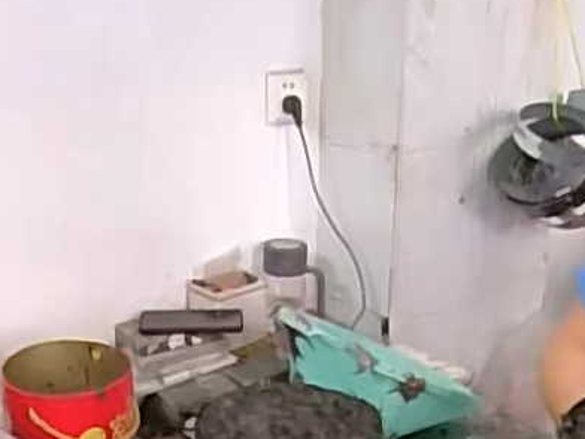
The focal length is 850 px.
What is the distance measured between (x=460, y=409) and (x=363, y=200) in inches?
17.84

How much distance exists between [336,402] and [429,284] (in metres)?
0.710

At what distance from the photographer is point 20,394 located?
934 mm

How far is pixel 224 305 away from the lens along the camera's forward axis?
1.413 m

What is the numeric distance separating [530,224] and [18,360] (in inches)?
37.57

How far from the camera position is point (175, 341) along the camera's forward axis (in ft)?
4.236

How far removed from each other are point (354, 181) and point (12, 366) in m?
0.684

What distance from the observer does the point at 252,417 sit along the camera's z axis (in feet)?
3.036

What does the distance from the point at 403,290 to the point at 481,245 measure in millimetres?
164

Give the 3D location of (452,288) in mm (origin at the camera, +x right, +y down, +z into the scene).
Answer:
(303, 135, 1659)

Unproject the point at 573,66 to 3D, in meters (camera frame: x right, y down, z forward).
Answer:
(0.442, -0.240, 1.415)

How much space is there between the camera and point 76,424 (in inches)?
37.22

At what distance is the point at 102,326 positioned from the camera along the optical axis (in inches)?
56.26

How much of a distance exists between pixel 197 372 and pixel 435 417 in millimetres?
362

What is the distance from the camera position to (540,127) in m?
1.452

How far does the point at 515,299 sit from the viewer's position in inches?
66.21

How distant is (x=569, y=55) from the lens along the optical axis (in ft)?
4.607

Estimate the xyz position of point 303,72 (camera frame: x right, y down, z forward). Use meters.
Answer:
(0.016, -0.242, 1.434)
